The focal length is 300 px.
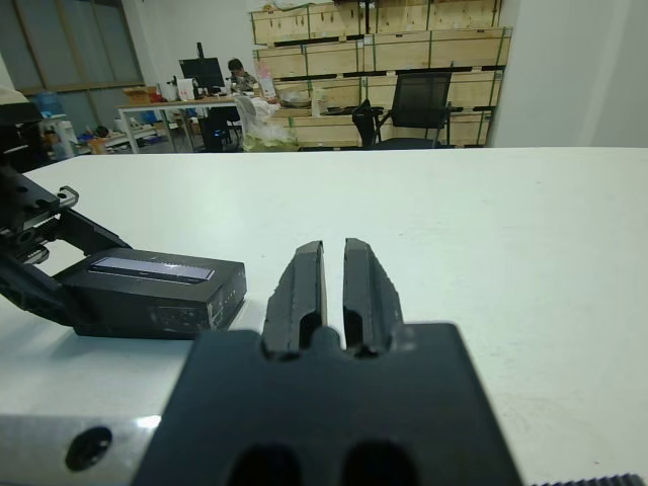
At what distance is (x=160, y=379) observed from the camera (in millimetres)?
174

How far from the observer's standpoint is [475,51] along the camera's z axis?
83.90 inches

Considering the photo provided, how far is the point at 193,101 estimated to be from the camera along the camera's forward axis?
2.690 m

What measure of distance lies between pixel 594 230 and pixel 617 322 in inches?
5.63

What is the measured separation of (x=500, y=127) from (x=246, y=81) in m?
2.212

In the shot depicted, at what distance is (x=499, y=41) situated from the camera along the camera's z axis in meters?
2.079

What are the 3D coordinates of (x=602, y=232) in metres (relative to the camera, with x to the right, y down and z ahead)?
(0.261, -0.027, 0.288)

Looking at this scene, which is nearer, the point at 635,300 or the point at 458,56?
the point at 635,300

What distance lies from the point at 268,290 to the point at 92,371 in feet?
0.398

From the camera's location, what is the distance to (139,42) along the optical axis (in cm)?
399.4

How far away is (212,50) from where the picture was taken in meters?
3.669

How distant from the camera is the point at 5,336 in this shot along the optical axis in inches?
8.33

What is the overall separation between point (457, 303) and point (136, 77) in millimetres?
5653

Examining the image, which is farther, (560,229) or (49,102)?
(49,102)

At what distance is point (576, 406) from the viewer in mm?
145

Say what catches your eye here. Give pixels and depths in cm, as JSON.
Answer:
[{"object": "box", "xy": [152, 299], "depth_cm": 18.5}]

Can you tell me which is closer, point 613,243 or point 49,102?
point 613,243

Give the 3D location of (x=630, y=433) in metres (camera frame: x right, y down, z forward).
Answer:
(0.135, 0.079, 0.131)
